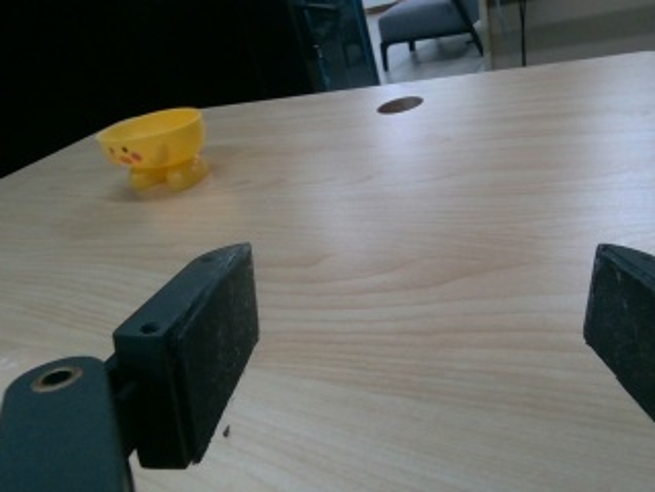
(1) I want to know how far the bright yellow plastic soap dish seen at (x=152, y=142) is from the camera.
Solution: I'd say 14.9 inches.
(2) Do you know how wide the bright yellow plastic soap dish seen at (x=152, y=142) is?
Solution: Looks like 3.5 inches.
